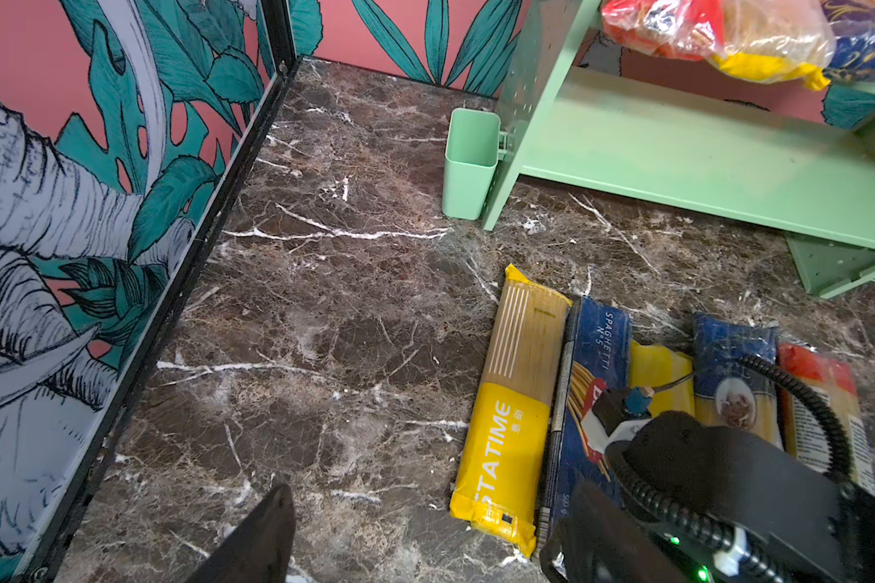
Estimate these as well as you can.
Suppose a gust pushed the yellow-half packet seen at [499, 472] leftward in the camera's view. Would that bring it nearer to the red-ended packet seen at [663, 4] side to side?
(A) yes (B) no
B
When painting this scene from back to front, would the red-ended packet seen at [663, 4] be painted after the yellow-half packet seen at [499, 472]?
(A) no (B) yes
B
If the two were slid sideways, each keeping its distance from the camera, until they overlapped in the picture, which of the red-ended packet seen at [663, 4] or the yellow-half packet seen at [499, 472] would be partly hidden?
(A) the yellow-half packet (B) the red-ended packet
A
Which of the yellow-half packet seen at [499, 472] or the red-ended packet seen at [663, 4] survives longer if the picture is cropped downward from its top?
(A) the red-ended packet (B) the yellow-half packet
B
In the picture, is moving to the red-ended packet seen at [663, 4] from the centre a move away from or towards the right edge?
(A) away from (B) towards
B
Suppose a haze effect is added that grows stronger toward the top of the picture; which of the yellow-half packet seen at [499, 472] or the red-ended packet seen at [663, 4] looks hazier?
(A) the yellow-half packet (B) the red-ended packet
B
